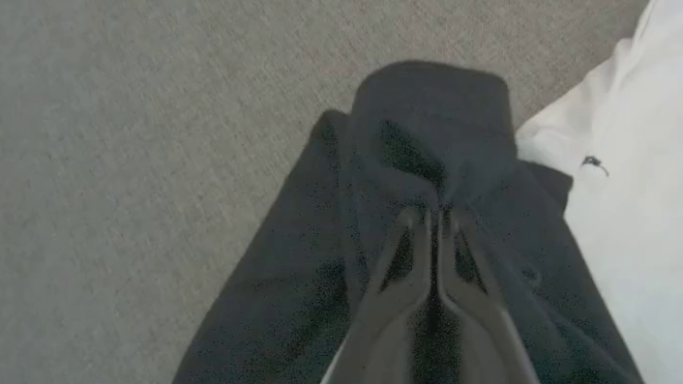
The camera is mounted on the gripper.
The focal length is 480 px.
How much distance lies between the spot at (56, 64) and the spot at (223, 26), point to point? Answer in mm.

Around 73 mm.

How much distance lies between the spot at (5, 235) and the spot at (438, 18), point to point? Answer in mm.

Around 176 mm.

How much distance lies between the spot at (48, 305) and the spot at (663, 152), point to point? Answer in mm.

Around 205 mm.

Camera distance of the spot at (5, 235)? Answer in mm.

Around 184 mm.

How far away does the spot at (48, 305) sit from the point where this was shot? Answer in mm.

Around 168 mm.

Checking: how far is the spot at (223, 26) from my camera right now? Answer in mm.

Around 201 mm.

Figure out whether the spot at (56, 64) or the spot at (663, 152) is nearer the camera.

The spot at (663, 152).

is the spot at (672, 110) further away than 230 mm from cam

Nope.

